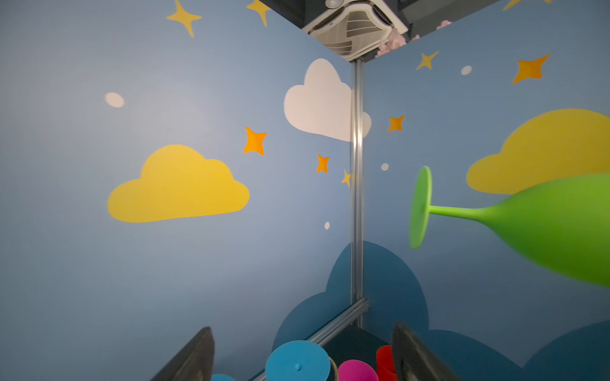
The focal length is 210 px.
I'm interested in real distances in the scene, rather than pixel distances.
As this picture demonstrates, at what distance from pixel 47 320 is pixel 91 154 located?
225 mm

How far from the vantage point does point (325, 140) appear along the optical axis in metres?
0.68

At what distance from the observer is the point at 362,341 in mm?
768

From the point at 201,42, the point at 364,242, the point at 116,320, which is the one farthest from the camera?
the point at 364,242

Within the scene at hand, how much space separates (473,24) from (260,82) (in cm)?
55.2

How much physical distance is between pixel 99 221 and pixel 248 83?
0.37 m

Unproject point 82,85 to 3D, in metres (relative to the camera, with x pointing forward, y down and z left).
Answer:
(0.302, -0.168, 0.306)

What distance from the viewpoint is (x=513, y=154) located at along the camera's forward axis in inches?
20.34

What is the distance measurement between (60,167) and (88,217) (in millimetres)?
72

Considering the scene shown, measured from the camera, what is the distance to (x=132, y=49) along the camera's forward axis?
1.107 ft

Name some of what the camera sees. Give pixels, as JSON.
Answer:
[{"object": "held glass", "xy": [544, 224]}]

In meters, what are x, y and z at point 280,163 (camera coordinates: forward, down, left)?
(0.563, -0.117, 0.053)

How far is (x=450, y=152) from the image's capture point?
0.60 metres

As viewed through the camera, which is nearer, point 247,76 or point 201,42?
point 201,42

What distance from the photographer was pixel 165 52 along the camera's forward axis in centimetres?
36.7

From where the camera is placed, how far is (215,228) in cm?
45.6

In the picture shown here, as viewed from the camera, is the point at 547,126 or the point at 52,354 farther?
the point at 547,126

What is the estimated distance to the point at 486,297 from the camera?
0.58 metres
